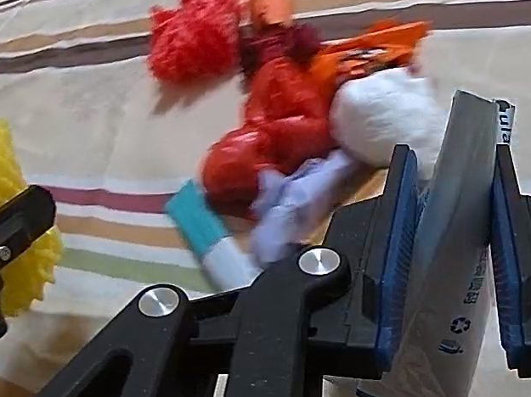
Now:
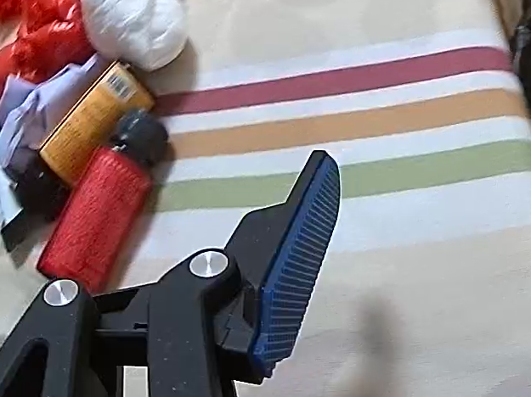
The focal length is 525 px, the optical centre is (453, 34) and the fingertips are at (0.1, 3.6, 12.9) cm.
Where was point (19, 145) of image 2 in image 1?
[285, 242]
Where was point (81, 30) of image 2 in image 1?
[328, 128]
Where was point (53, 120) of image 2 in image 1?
[314, 218]
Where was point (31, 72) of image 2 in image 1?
[269, 161]
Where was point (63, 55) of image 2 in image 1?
[304, 149]
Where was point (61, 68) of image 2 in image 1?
[304, 161]
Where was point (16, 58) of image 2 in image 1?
[255, 145]
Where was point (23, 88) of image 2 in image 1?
[277, 182]
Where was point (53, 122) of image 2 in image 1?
[315, 220]
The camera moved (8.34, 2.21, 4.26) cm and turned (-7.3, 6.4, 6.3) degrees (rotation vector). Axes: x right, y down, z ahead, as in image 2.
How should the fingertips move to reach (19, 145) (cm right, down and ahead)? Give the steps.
Match in image 1: (285, 242)
Lens distortion: too large to triangulate
Estimated depth ≈ 13.8 cm
Right of the camera ≈ -15.7 cm
Down from the camera ≈ 4.0 cm
Offset = (right, down, depth) − fingertips = (-15.7, 4.0, 13.8) − (0.1, 3.6, 12.9) = (-15.8, 0.4, 0.9) cm
Would closing now pinch that exact spot? no
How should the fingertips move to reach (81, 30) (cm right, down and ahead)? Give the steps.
Match in image 1: (328, 128)
Lens distortion: too large to triangulate
Estimated depth ≈ 18.8 cm
Right of the camera ≈ -16.3 cm
Down from the camera ≈ -0.2 cm
Offset = (right, down, depth) − fingertips = (-16.3, -0.2, 18.8) − (0.1, 3.6, 12.9) = (-16.4, -3.8, 5.9) cm
Would closing now pinch that exact spot? no
